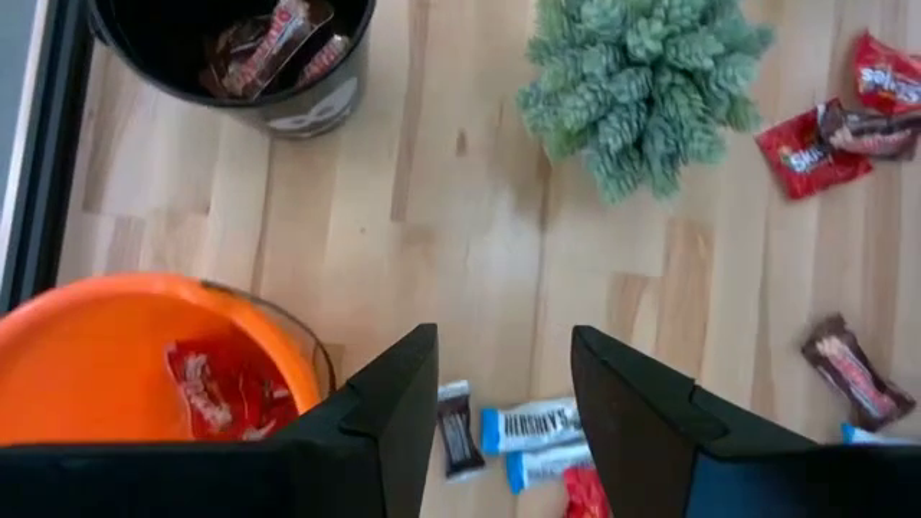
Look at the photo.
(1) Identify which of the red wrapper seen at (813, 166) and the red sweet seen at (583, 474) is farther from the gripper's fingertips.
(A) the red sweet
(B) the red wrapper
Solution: B
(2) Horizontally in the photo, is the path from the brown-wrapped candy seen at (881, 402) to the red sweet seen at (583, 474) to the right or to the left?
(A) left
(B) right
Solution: A
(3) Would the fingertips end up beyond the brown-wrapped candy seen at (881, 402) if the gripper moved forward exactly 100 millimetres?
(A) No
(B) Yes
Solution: A
